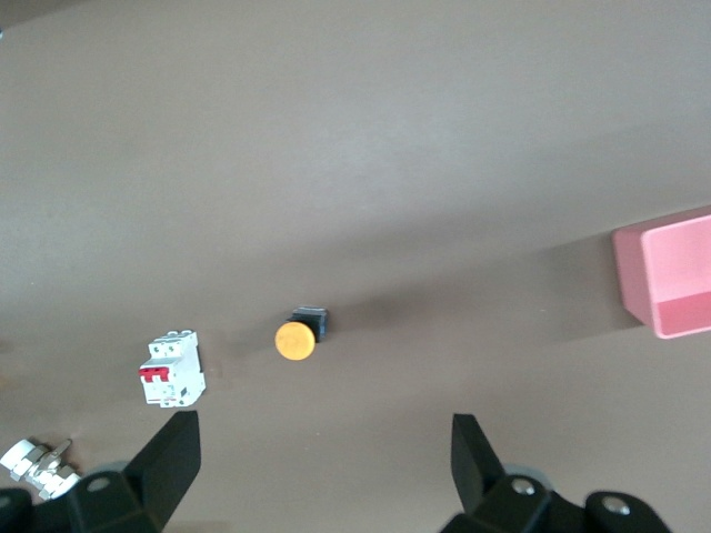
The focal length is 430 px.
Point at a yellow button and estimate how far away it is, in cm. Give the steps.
Pixel: (294, 341)
Edges: (276, 341), (314, 341)
Apparent size = 314 - 276 = 38 px
Actual size ~ 3.9 cm
Distance from the camera = focal length * actual size / apparent size = 430 * 3.9 / 38 = 44.1 cm
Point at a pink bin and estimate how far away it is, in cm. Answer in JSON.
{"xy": [662, 254], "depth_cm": 46.1}
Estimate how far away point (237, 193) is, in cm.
47.9
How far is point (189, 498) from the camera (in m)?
0.556
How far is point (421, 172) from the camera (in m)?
0.462
